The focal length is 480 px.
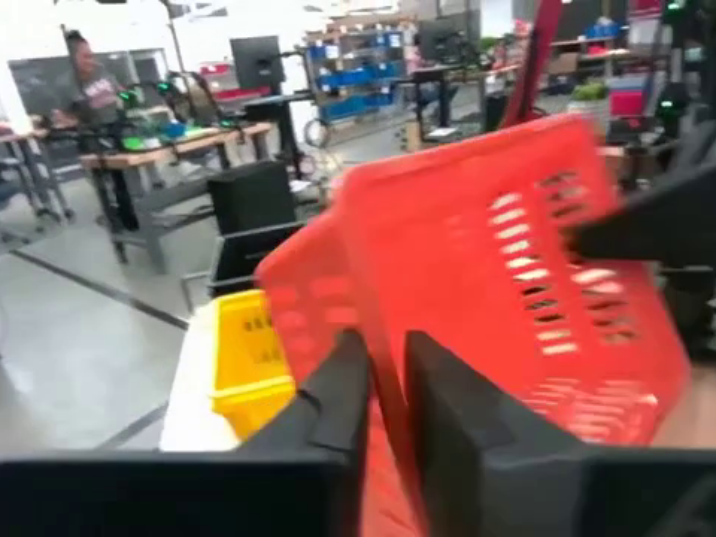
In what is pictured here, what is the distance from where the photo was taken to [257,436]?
0.061 m

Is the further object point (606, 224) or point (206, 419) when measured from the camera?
point (206, 419)

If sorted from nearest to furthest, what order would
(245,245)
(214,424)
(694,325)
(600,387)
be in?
(600,387) < (214,424) < (245,245) < (694,325)

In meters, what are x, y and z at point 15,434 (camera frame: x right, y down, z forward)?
(-1.420, 0.690, 1.940)

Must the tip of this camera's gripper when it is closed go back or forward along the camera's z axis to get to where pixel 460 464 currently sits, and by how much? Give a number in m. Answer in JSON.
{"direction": "back", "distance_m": 0.045}

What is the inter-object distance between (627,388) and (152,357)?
249.2cm

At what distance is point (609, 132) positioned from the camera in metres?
1.802

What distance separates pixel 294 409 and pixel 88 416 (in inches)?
91.53

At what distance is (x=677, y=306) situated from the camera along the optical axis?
55.7 cm

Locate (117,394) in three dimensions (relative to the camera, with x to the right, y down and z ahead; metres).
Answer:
(-1.084, 0.566, 2.127)

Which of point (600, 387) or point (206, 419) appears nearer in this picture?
point (600, 387)

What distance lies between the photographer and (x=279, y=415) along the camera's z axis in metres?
0.067

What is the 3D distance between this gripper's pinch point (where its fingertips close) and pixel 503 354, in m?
0.118

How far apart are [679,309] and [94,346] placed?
2.698 m

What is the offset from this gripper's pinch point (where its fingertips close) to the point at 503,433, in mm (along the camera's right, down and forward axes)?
(11, 1, -47)

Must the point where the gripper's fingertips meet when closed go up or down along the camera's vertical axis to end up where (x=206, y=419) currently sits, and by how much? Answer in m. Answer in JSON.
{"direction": "down", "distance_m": 0.079}

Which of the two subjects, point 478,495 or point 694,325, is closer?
point 478,495

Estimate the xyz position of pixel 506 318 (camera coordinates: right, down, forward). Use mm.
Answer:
(66, 22, 218)

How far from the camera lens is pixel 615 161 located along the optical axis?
1.523 metres

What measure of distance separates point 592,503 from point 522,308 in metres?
0.193

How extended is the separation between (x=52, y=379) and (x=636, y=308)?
2686mm

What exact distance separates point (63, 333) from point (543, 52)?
2995mm

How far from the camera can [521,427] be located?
64mm

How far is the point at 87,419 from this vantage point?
1.984 m

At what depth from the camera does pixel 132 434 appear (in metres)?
1.860

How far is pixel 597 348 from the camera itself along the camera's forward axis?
0.218 meters

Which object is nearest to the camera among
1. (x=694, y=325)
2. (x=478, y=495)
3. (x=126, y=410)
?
(x=478, y=495)
